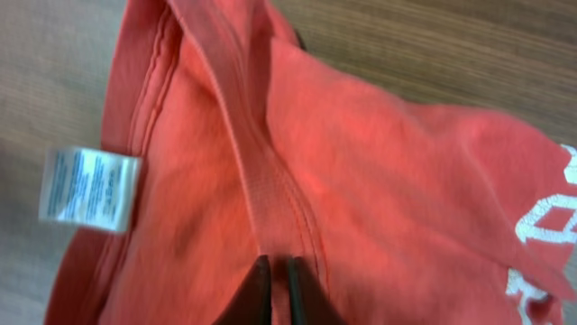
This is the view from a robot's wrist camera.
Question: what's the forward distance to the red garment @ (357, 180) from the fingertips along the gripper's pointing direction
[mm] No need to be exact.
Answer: 59 millimeters

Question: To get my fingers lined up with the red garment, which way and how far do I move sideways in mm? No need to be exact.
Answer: 36 millimeters to the right

